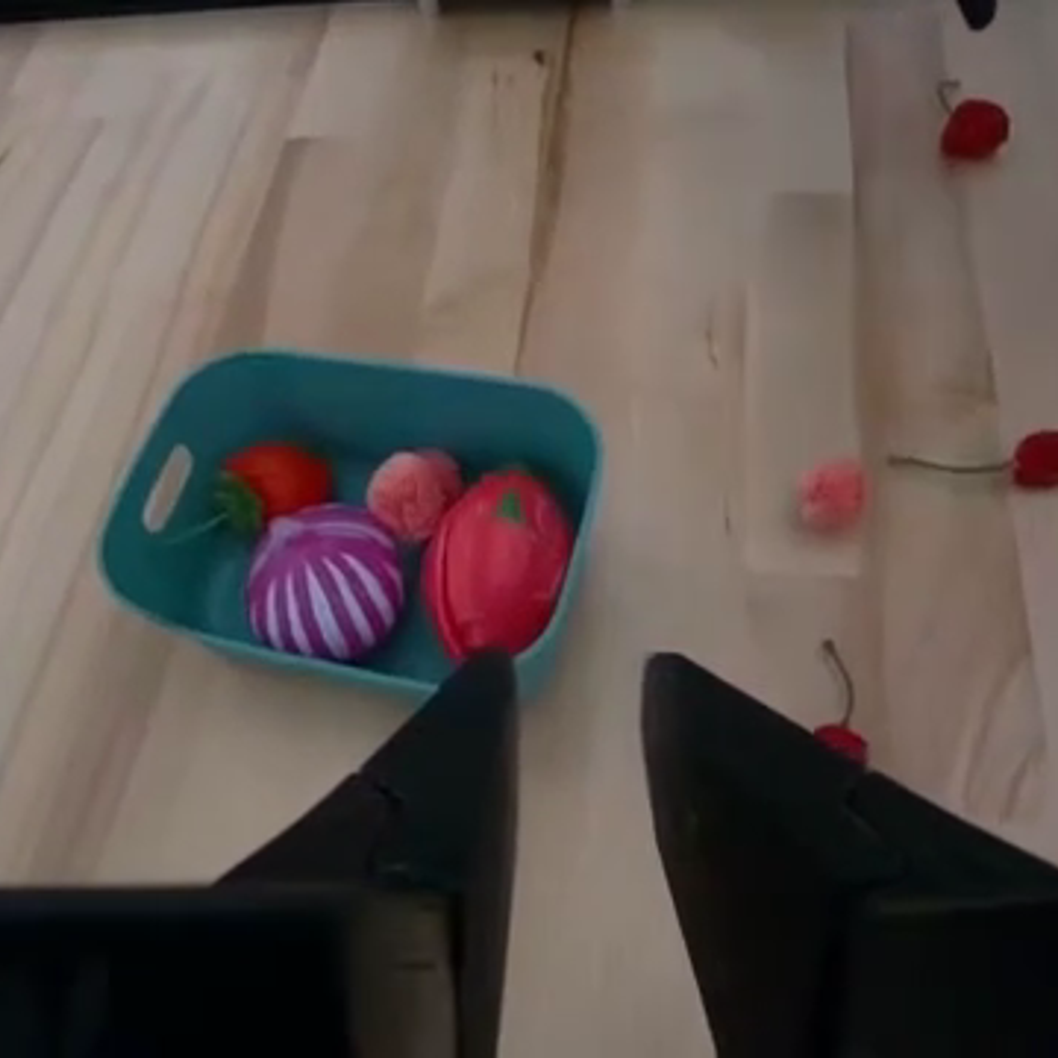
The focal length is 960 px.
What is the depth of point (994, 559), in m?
0.327
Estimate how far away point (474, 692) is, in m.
0.093
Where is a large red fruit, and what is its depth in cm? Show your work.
Position in the image: (495, 568)
Edge pixels: (430, 547), (560, 584)
Span in the image = sqrt((560 - 430)^2 + (584 - 547)^2) = 135 px
Physical span: about 4.3 cm
Depth = focal length * physical span / span in the image = 960 * 4.3 / 135 = 30.6 cm
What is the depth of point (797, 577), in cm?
33.4
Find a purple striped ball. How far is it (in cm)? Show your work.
Position in the image: (324, 592)
Edge pixels: (249, 568), (403, 593)
Span in the image = sqrt((403 - 249)^2 + (593 - 568)^2) = 156 px
Physical span: about 5.2 cm
Depth = focal length * physical span / span in the image = 960 * 5.2 / 156 = 32.0 cm
